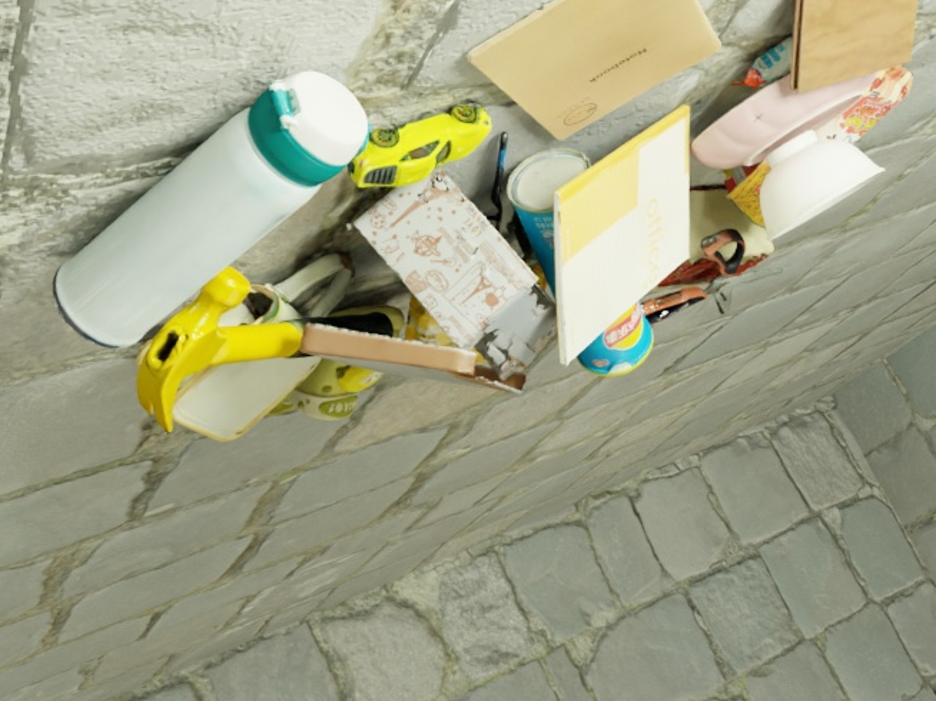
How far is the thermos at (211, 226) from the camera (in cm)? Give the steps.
Edge pixels: (71, 324), (350, 89)
True size across the view ~ 21.9 cm
Apparent size = sqrt((350 - 71)**2 + (324 - 89)**2) = 365 px
Focal length ~ 1310 px
Depth = focal length * true size / apparent size = 1310 * 21.9 / 365 = 78.6 cm
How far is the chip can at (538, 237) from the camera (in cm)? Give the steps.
Edge pixels: (535, 152), (621, 375)
True size across the view ~ 19.9 cm
Apparent size = sqrt((621 - 535)**2 + (375 - 152)**2) = 239 px
Depth = focal length * true size / apparent size = 1310 * 19.9 / 239 = 109.1 cm
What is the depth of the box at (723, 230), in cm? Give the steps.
Edge pixels: (659, 286), (773, 245)
True size across the view ~ 12.3 cm
Apparent size = sqrt((773 - 659)**2 + (286 - 245)**2) = 121 px
Depth = focal length * true size / apparent size = 1310 * 12.3 / 121 = 133.2 cm
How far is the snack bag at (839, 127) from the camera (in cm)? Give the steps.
Edge pixels: (739, 210), (903, 66)
True size across the view ~ 21.3 cm
Apparent size = sqrt((903 - 739)**2 + (210 - 66)**2) = 218 px
Depth = focal length * true size / apparent size = 1310 * 21.3 / 218 = 128.0 cm
